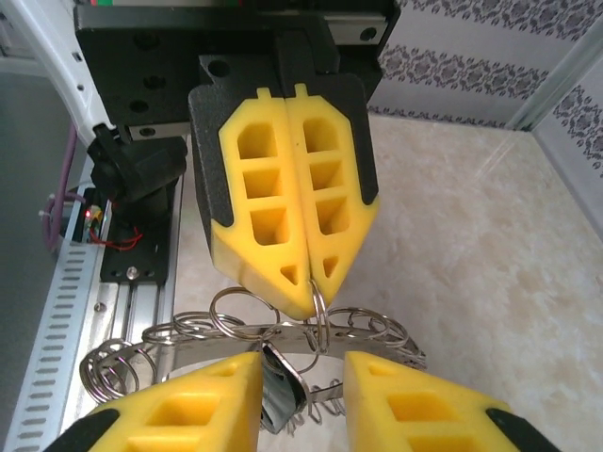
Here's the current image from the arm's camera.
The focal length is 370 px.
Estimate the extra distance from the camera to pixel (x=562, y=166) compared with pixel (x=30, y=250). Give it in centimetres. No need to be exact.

34

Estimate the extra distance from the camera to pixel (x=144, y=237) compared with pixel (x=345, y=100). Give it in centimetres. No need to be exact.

33

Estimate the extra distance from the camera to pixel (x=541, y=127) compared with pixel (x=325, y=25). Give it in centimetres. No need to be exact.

70

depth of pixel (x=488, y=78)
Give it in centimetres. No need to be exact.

75

